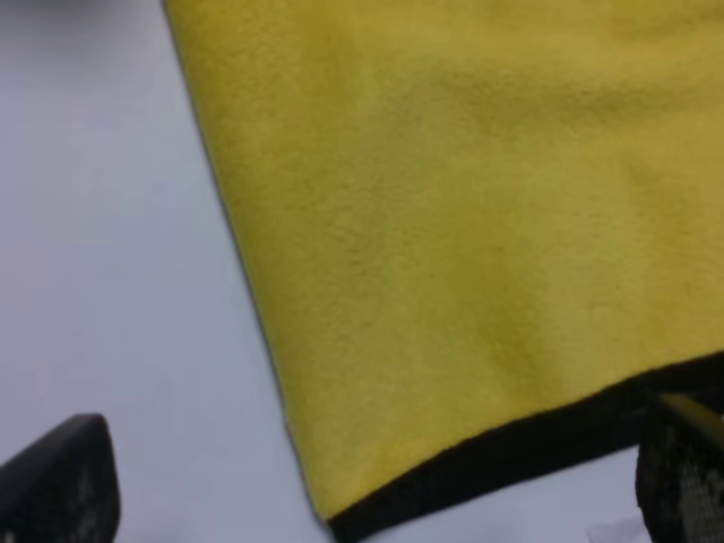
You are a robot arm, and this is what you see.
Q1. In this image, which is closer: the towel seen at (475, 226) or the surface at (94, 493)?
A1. surface at (94, 493)

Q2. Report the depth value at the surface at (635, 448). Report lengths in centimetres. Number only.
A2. 20

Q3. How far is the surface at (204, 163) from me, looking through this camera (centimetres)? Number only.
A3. 19

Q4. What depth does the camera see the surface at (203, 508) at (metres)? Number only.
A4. 0.18

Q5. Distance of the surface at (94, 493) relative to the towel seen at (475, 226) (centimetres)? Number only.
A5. 13

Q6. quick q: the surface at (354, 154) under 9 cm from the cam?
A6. No.

